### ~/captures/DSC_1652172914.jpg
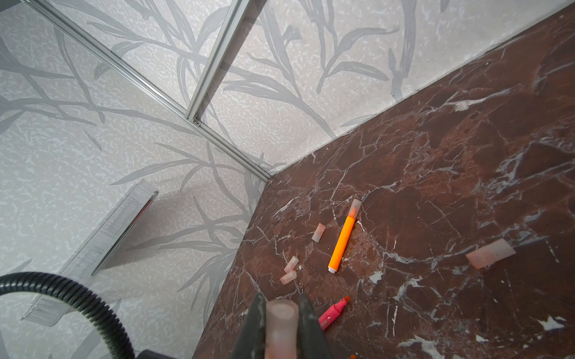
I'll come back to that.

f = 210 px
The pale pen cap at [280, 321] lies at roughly 2.9 inches from the camera.
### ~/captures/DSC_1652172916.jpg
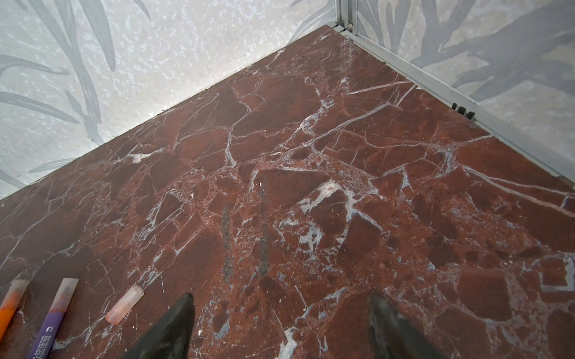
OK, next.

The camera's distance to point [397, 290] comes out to 7.1 inches.
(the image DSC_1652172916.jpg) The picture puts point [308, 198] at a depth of 9.7 inches.
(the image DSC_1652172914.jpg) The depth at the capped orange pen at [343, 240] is 14.9 inches.
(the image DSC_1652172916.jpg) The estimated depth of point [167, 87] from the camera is 17.4 inches.
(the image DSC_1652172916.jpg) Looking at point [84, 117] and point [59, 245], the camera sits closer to point [59, 245].
